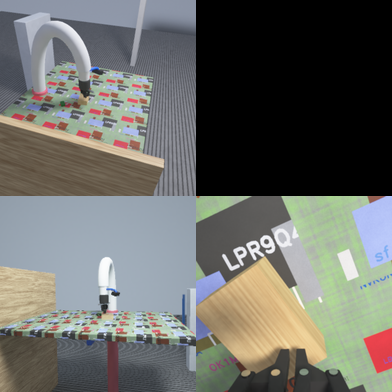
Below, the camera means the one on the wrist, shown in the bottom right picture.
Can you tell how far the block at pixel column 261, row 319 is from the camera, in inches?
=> 5.5
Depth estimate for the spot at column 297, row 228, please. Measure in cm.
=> 14.9
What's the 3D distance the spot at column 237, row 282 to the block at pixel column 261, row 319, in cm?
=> 2.8
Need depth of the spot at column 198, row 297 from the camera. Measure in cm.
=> 16.9
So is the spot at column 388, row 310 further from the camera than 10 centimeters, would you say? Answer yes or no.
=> yes
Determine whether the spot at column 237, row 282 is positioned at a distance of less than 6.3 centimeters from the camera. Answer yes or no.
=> no
